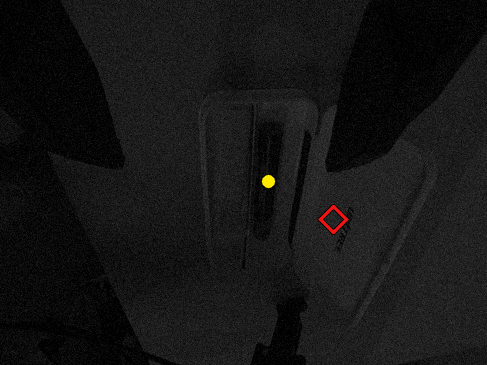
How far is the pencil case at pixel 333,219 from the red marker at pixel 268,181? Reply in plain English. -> Approximately 5.4 cm.
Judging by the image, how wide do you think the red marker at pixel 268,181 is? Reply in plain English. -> Around 1.6 cm, I'd say.
